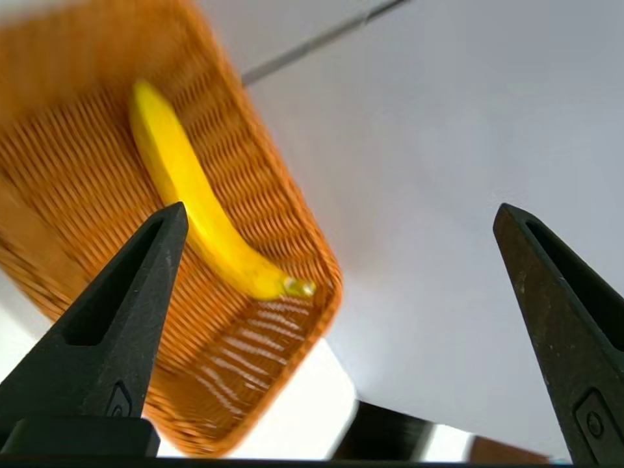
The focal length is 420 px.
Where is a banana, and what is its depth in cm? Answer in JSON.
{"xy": [217, 242], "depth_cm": 35.7}
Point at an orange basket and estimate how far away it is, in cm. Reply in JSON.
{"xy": [9, 135], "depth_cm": 28.2}
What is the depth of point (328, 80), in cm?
29.2
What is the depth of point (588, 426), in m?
0.077
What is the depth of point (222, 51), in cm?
32.4
